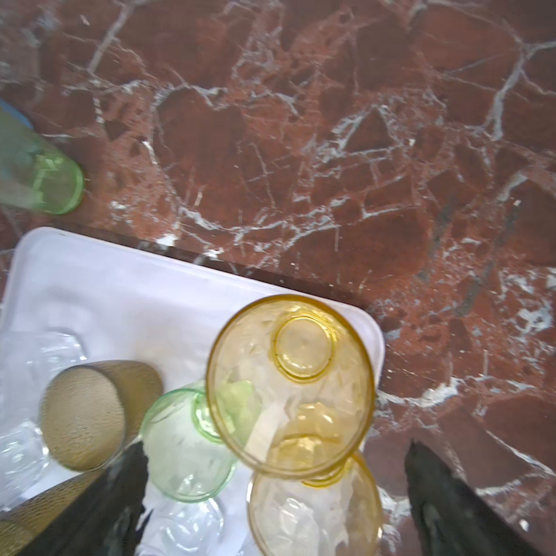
How much more must the gripper move forward for its fingers to be level with the tray at [147, 307]? I need it in metres.
Something like 0.208 m.
Quick one: is the tray at [147, 307] leftward of the tool tip?
Yep
